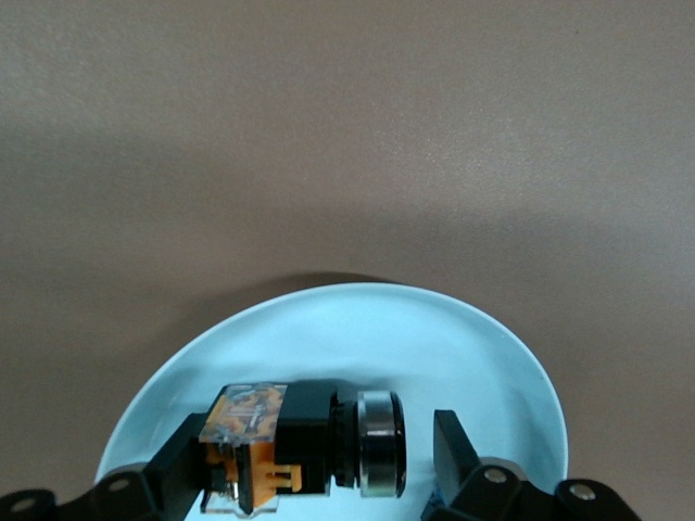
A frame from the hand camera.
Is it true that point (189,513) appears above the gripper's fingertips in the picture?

No.

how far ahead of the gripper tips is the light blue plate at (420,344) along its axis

Counting only the direction the gripper points, the light blue plate at (420,344) is ahead of the jaw tips by 0.008 m.

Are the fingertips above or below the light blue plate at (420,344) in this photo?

The fingertips appear below the light blue plate at (420,344) in the photo.

